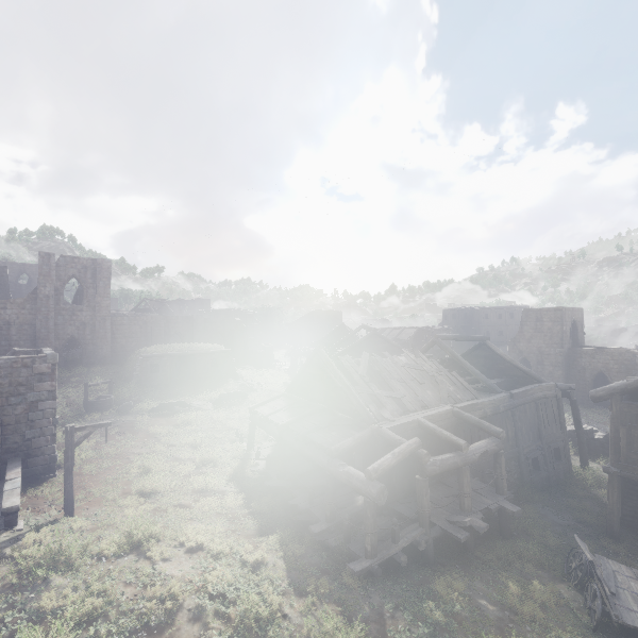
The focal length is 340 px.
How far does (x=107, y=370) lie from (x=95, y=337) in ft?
14.6

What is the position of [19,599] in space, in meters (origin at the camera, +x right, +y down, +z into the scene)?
(-7.50, 7.02, 8.44)

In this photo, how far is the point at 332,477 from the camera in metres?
13.4

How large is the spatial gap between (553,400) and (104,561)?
77.0 ft

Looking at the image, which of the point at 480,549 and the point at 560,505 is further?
the point at 560,505

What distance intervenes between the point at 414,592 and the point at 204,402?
21.1 meters

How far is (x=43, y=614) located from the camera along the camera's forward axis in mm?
8155

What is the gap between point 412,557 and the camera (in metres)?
12.5

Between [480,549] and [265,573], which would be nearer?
[265,573]

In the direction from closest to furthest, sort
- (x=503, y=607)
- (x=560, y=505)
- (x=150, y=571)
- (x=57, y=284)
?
(x=150, y=571) → (x=503, y=607) → (x=560, y=505) → (x=57, y=284)

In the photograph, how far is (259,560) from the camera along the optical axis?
10.9m

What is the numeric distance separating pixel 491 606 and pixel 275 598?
6323 millimetres

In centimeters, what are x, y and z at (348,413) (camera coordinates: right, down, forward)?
(136, 448, 1626)

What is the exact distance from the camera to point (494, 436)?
14889 millimetres

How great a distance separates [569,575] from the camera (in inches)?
475

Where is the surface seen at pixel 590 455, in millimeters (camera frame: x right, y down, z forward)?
(20238, 10227, 26135)

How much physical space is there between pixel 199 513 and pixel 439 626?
9.53 m

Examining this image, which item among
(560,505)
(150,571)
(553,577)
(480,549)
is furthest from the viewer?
(560,505)

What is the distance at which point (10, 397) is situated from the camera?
14.8 meters

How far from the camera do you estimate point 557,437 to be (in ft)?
69.1

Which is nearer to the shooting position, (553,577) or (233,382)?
(553,577)

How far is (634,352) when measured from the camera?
34.3 metres

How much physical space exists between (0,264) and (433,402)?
60.7 metres
